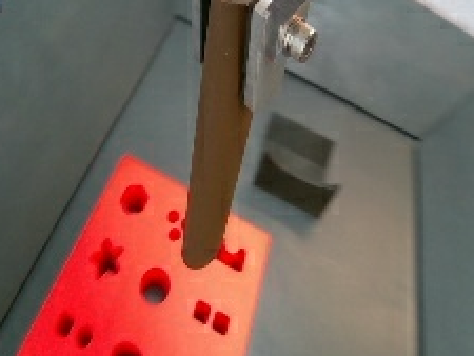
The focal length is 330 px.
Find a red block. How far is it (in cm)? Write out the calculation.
Position in the image: (125, 317)
Endpoints: (68, 262), (243, 355)
Size in the image = sqrt((243 - 68)**2 + (355 - 262)**2) = 198 px
Actual size ~ 22.6 cm
Distance = focal length * actual size / size in the image = 330 * 22.6 / 198 = 37.7 cm
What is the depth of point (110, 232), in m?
0.43
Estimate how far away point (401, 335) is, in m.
0.48
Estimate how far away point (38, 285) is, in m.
0.43
